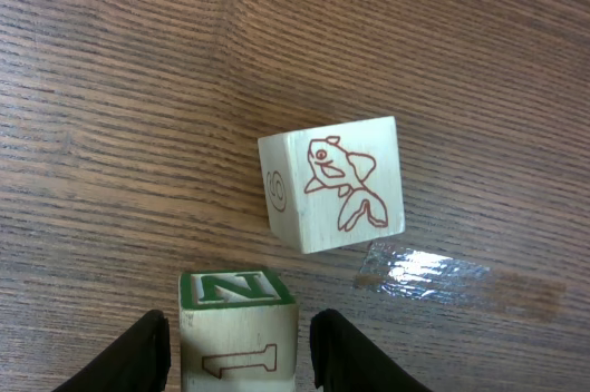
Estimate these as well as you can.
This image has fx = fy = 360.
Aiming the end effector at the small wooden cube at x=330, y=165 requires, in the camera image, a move up.
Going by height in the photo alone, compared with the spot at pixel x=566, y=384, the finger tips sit higher.
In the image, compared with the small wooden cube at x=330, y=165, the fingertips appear lower.
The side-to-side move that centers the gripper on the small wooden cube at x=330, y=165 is 21 mm right.
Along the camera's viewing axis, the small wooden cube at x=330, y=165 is 89 mm out.
